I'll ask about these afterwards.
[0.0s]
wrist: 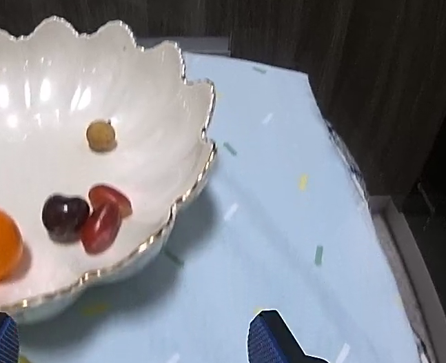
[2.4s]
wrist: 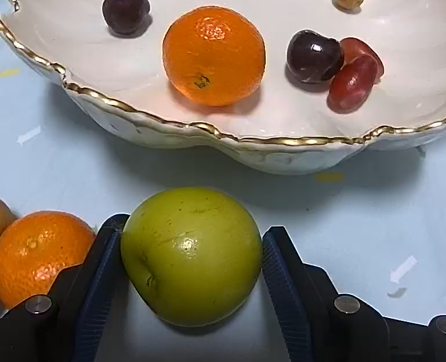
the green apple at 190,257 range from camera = 0.10m
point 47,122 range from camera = 0.17m
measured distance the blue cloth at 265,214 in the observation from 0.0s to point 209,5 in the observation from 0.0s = 0.38m
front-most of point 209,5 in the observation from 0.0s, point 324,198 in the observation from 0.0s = Point 324,198 in the observation from 0.0s
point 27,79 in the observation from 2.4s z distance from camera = 0.18m
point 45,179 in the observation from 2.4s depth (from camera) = 0.16m
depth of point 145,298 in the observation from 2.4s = 0.11m
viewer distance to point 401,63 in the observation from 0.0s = 0.66m
